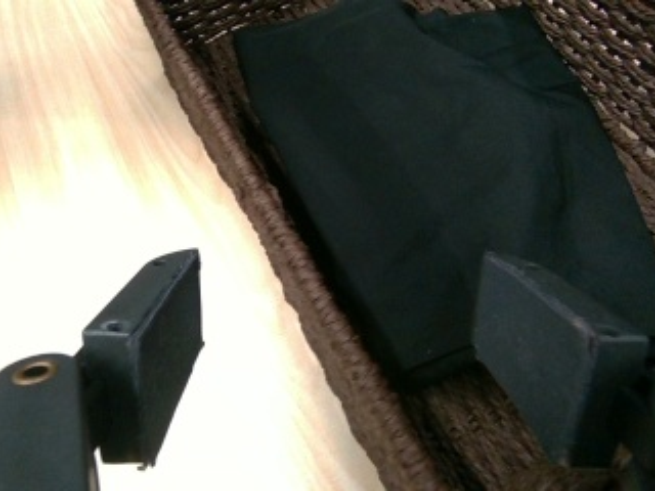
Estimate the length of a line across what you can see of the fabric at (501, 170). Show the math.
Physical size ≈ 18.3 cm
Edge pixels: (321, 249), (600, 127)
Size in the image = √((600 - 321)² + (249 - 127)²) = 305 px
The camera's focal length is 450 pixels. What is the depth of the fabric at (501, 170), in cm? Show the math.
Distance = focal length × physical size / size in the image = 450 × 18.3 / 305 = 27.0 cm
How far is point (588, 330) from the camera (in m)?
0.07
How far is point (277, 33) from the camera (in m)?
0.33
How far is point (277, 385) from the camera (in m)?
0.25
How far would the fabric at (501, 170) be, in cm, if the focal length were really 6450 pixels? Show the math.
Distance = focal length × physical size / size in the image = 6450 × 18.3 / 305 = 387.0 cm
